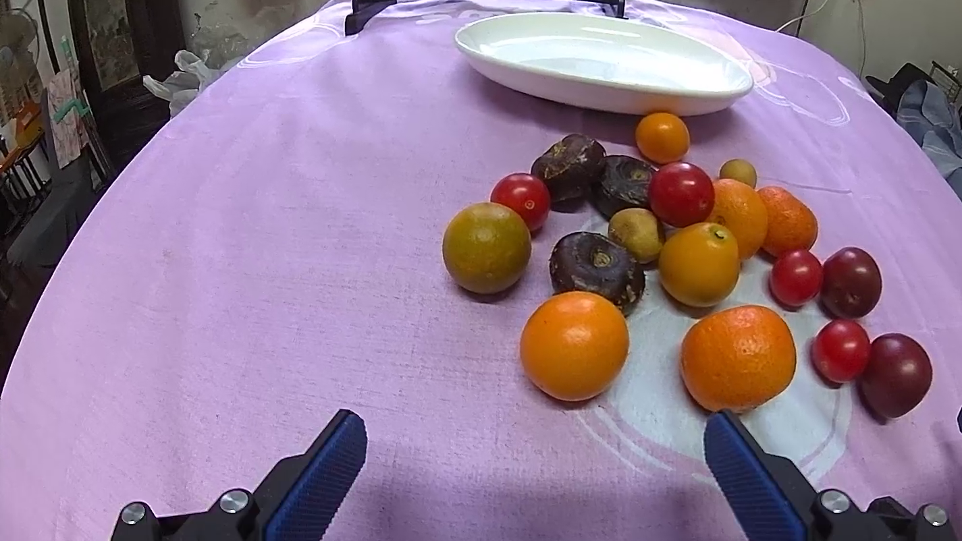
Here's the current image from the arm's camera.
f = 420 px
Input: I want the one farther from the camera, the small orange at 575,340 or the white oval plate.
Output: the white oval plate
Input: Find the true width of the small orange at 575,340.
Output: It measures about 35 mm.
